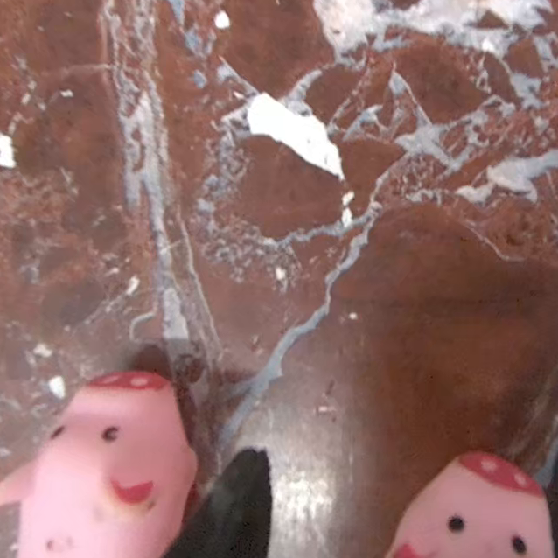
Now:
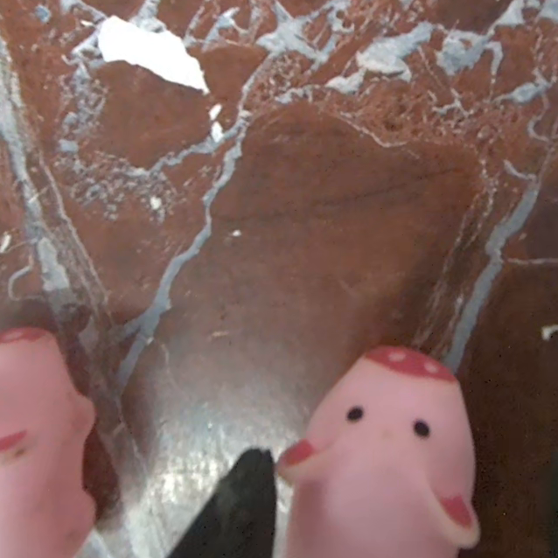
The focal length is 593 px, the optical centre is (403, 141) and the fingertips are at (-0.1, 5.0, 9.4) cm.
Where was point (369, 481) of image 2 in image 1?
out of view
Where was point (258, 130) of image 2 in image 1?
[386, 223]
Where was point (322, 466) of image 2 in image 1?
out of view
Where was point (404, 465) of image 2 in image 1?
out of view
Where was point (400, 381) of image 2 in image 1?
[495, 493]
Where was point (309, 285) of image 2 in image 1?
[415, 377]
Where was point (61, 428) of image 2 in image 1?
[177, 482]
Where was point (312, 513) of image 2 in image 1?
out of view
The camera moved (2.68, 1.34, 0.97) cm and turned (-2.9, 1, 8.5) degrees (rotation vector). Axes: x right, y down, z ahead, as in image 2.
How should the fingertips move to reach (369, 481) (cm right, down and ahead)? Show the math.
In image 1: out of view, so can't triangulate
Estimated depth ≈ 9.5 cm
Right of the camera ≈ -0.5 cm
Down from the camera ≈ 5.1 cm
From the fingertips = (right, down, depth) - fingertips = (-0.5, 5.1, 9.5) - (-0.1, 5.0, 9.4) = (-0.4, 0.1, 0.1) cm
If I closed now, would that point be between the fingertips? yes
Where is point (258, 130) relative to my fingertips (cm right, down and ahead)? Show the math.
In image 1: (386, 223)
Lens distortion: small
Without the rotation = (386, 223) rotated by (2.9, -1, -8.5) degrees = (386, 195)
Parallax in x = 386 - 258 = 128 px
Pixels from centre = 386 - 403 = -17 px
Depth = (focal length × move right - pixels from centre × move ahead) / parallax = (593 × 2.68 - (-17) × 0.97) / 128 = (1589.24 - (-16.49)) / 128 = 1605.73 / 128 = 12.5 cm
Right of the camera = (x - centre x) × depth / focal length = (258 - 403) × 12.5 / 593 = -3.1 cm
Down from the camera = (y - centre y) × depth / focal length = (130 - 141) × 12.5 / 593 = -0.2 cm
From the fingertips = (right, down, depth) - fingertips = (-3.1, -0.2, 12.5) - (-0.1, 5.0, 9.4) = (-3.0, -5.2, 3.1) cm
If I closed now, would that point be between the fingertips? no
